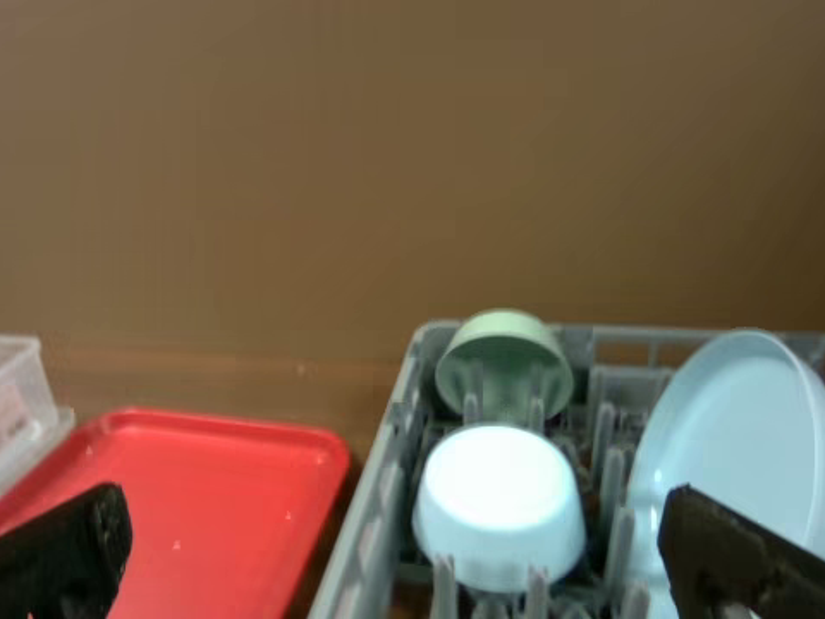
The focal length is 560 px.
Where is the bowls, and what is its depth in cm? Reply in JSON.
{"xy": [501, 499], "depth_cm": 35.3}
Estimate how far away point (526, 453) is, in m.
0.39
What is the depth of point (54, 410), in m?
0.59
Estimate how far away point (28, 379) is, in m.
0.56
